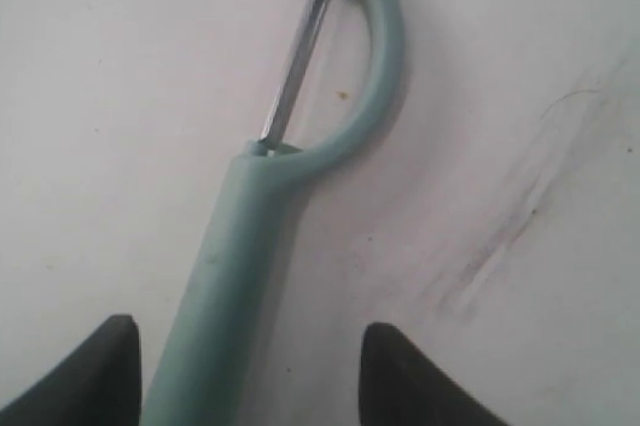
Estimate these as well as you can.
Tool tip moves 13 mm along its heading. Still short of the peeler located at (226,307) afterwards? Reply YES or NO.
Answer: YES.
